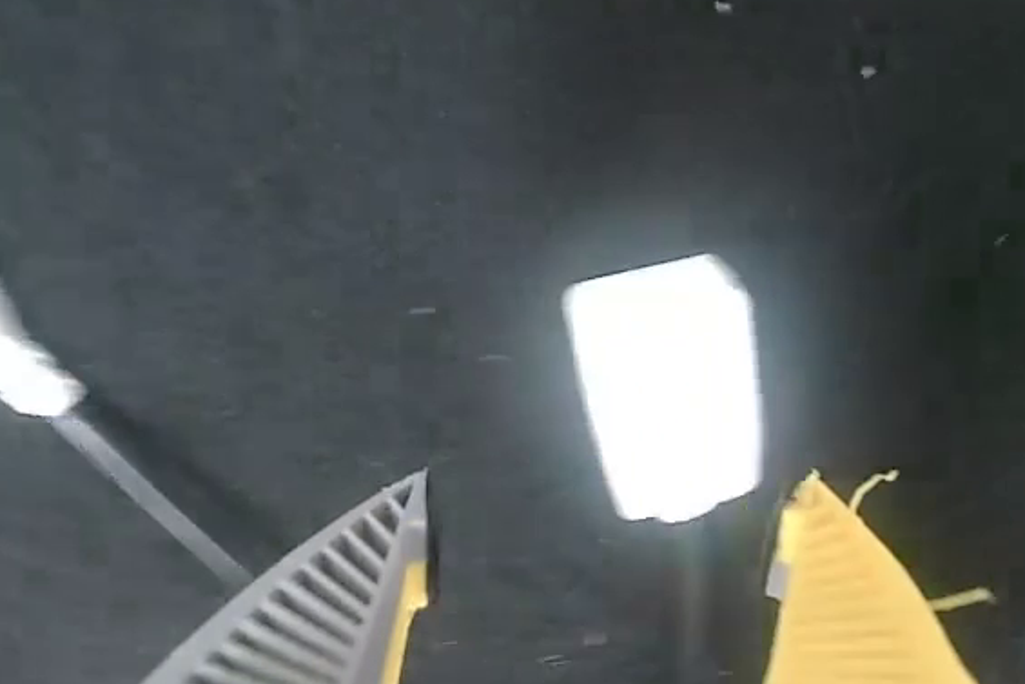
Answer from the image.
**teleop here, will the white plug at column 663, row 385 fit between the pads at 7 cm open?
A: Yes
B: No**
A

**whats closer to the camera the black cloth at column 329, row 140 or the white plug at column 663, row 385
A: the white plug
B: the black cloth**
B

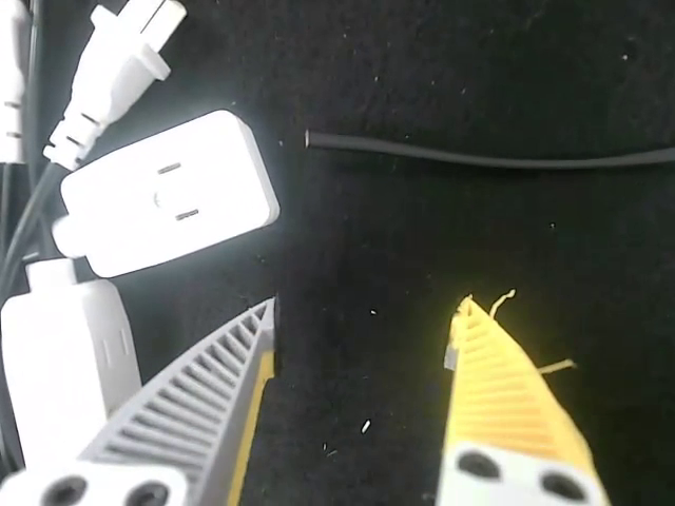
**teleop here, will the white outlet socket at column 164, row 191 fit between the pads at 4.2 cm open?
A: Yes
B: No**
A

